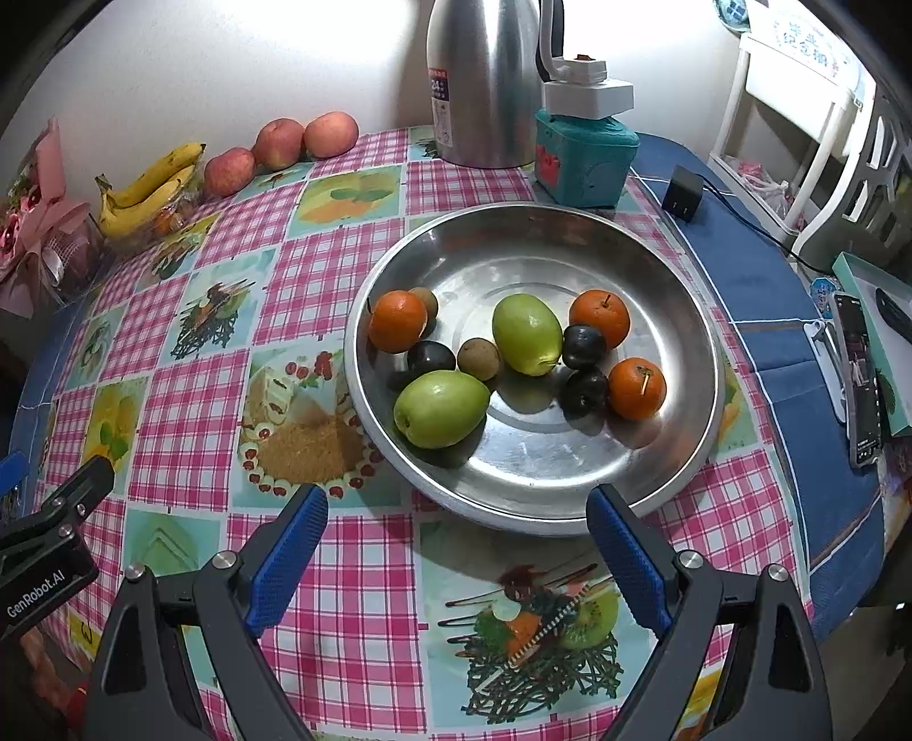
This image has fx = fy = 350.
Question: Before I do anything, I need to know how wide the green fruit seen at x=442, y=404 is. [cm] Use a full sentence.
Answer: Measured across, the green fruit seen at x=442, y=404 comes to 4.4 centimetres.

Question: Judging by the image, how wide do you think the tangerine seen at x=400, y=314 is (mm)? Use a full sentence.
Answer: The tangerine seen at x=400, y=314 is roughly 30 millimetres across.

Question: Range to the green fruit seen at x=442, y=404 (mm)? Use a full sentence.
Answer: In this image, the depth of the green fruit seen at x=442, y=404 is roughly 163 millimetres.

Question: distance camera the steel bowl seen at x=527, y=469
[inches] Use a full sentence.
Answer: The distance from the camera to the steel bowl seen at x=527, y=469 is 7.2 inches.

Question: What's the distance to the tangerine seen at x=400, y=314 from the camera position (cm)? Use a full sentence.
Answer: The distance between the lens and the tangerine seen at x=400, y=314 is 18.2 centimetres.

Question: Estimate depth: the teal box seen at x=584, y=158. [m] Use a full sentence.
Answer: The teal box seen at x=584, y=158 appears at a camera distance of 0.227 metres.

